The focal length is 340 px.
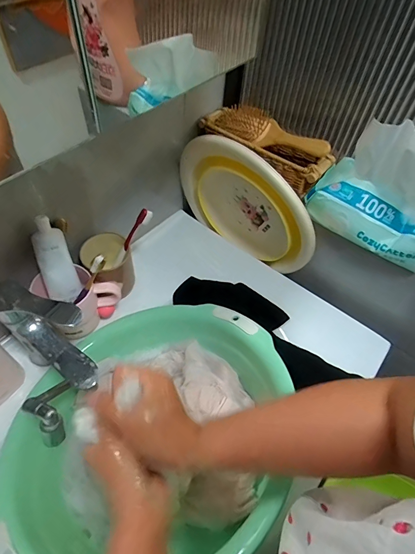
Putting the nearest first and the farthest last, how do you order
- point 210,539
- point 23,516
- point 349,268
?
point 23,516
point 210,539
point 349,268

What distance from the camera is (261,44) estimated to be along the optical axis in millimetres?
581

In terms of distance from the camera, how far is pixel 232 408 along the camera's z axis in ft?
1.513

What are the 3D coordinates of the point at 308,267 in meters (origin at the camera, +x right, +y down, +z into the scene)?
(0.191, -0.018, 0.647)

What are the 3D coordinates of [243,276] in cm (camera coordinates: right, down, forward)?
(7.0, 0.0, 66.2)

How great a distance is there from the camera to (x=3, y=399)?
0.477 m

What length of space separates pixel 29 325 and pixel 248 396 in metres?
0.331

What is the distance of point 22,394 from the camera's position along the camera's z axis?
507 millimetres

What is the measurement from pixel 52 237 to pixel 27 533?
1.125 ft

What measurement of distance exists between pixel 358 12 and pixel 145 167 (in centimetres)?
45.4

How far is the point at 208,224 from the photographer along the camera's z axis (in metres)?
0.730

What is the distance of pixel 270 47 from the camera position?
1.876ft

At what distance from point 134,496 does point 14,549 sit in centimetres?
17.8

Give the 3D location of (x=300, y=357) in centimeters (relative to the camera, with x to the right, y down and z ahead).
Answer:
(15.3, 13.2, 56.5)

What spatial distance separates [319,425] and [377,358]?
1.186 feet

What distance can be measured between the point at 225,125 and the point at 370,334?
0.454 metres

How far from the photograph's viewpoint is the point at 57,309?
402 mm

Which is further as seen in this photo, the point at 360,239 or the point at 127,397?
the point at 360,239

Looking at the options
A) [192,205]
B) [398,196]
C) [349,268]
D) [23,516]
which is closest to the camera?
[23,516]

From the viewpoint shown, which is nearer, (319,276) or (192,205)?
(319,276)

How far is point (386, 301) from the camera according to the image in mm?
592

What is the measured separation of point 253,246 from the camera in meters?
0.717

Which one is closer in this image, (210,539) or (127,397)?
(127,397)
